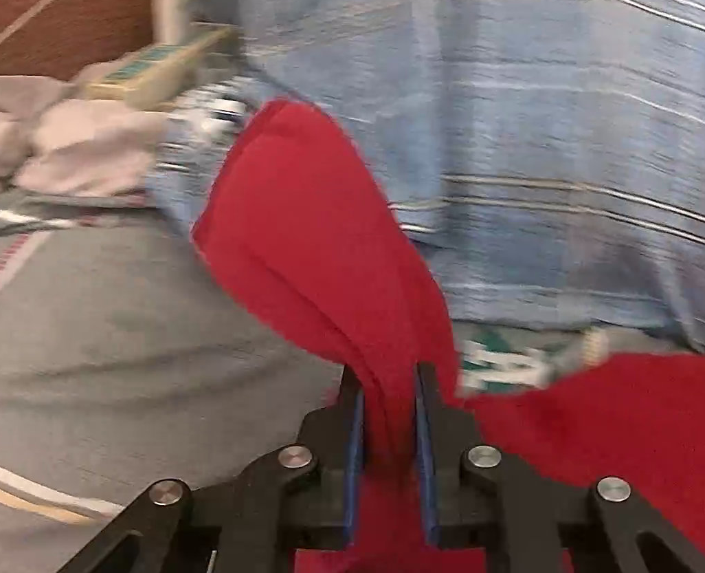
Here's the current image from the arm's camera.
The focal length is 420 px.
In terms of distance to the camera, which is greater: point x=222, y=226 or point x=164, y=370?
point x=164, y=370
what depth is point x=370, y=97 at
26.0 cm
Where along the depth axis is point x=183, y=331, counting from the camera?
22.7 cm
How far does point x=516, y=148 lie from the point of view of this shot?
25.5 cm
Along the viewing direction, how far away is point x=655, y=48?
18.9 cm
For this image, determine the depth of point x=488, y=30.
23.3 cm
